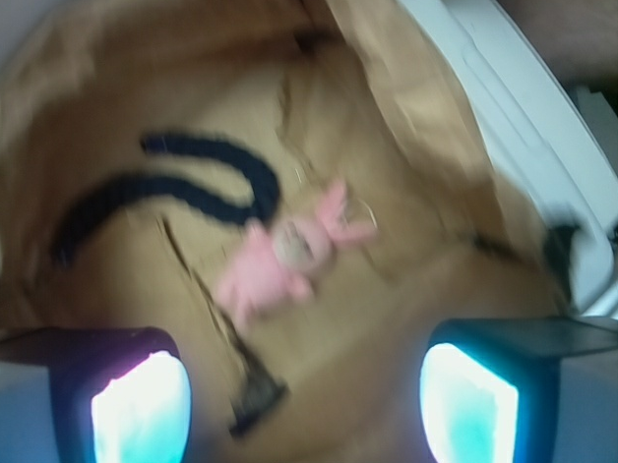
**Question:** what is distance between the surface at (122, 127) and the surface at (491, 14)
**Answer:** 27 centimeters

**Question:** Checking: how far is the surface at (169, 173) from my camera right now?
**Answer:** 20 centimeters

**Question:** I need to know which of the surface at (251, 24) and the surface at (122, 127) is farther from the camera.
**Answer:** The surface at (122, 127)

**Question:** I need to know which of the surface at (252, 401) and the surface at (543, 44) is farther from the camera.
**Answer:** The surface at (543, 44)

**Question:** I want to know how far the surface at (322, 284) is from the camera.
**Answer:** 22 centimeters

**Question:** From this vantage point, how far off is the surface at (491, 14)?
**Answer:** 22 centimeters

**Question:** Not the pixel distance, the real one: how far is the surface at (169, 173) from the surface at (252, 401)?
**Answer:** 16 centimeters

